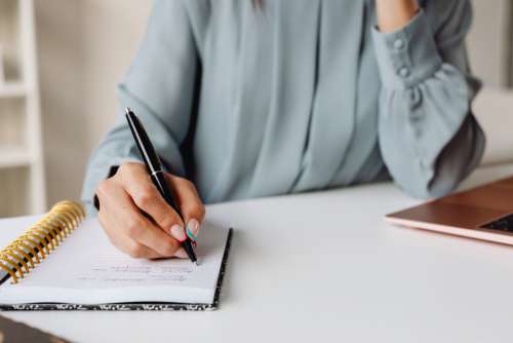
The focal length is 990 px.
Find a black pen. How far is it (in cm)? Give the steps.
Pixel: (156, 172)
Edges: (127, 108), (197, 264)
Size in pixels = √((197 - 127)² + (264 - 108)²) = 171 px
Real size ≈ 13.2 cm
Distance from the camera = focal length × real size / size in pixels = 990 × 13.2 / 171 = 76.4 cm
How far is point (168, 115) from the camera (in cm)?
102.0
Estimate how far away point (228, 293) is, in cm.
68.9
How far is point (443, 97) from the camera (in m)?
1.026
